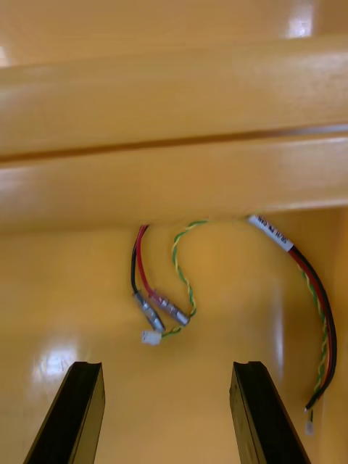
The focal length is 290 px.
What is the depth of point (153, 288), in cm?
13.5
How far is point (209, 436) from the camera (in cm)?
16.1
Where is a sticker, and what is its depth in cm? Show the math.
Position in the image: (260, 222)
Edge pixels: (251, 216), (291, 247)
Span in the image = √((291 - 251)² + (247 - 216)²) = 51 px
Actual span ≈ 2.3 cm
Depth = focal length × actual span / span in the image = 290 × 2.3 / 51 = 13.1 cm
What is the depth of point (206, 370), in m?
0.149
